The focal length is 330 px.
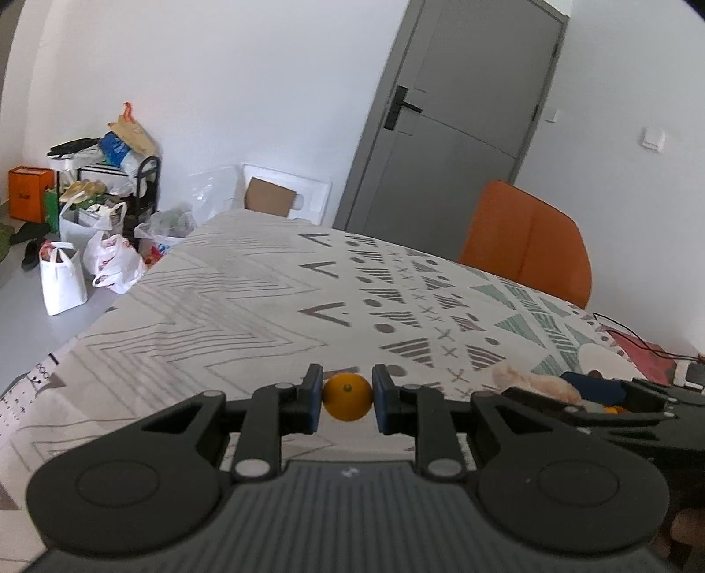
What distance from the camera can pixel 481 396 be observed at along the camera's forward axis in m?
0.095

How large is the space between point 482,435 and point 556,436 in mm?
22

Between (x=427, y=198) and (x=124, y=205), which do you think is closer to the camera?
(x=124, y=205)

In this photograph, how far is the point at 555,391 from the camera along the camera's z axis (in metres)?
0.179

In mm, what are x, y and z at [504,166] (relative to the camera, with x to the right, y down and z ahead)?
(865, -719, 1590)

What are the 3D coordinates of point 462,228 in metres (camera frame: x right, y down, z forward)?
(0.642, -0.377, 1.761)

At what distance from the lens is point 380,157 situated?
1.553 meters

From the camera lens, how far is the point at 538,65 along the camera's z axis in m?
1.266

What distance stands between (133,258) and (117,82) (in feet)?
3.526

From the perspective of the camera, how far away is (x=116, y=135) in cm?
120.1

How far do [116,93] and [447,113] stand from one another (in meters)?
1.802

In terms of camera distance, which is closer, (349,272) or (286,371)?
(286,371)

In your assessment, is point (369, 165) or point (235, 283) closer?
point (235, 283)

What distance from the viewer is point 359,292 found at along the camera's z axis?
0.343 m

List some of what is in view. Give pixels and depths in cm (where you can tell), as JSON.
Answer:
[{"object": "held segment", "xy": [528, 379]}, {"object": "cluttered rack", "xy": [149, 188], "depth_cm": 143.8}, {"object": "patterned tablecloth", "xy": [246, 309], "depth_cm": 26.3}]

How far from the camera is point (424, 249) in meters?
1.809

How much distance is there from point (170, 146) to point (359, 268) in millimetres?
1597

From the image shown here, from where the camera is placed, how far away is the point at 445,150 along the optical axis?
1.542 m
